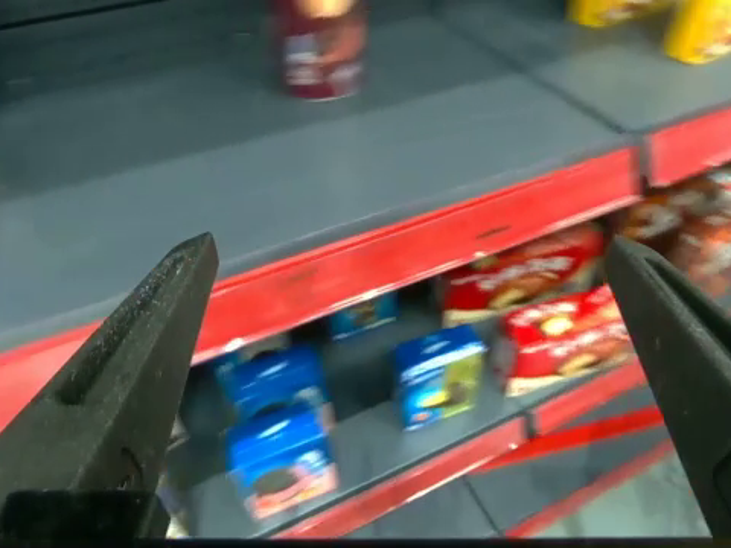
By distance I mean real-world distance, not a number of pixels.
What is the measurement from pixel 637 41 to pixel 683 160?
15.5 cm

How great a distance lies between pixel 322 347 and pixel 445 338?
0.195 metres

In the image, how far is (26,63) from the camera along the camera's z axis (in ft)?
1.303

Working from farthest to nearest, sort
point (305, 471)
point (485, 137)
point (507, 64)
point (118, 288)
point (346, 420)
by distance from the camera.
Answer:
1. point (346, 420)
2. point (305, 471)
3. point (507, 64)
4. point (485, 137)
5. point (118, 288)

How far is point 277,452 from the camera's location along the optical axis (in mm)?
478

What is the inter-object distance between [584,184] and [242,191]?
0.718 ft

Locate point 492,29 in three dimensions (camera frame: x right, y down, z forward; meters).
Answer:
(0.117, -0.226, 0.469)

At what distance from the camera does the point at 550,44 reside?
446 millimetres

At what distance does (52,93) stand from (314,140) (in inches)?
9.33

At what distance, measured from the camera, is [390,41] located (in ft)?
1.492

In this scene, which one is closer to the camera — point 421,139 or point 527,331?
point 421,139

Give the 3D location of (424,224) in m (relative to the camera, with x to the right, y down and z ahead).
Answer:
(0.033, -0.028, 0.291)

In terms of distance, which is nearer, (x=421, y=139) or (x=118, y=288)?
(x=118, y=288)

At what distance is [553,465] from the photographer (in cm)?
89.0

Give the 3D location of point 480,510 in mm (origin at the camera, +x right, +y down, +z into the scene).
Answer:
(196, 406, 860)

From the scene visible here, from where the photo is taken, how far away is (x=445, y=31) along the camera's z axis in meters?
0.468

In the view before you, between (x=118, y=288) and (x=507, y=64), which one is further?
(x=507, y=64)

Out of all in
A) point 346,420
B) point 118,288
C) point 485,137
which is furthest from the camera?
point 346,420

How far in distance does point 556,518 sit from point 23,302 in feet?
3.035

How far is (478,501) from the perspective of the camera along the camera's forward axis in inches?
34.06

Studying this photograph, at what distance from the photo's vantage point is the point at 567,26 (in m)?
0.472

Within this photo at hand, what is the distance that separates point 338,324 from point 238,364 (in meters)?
0.160

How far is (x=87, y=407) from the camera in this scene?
76 mm
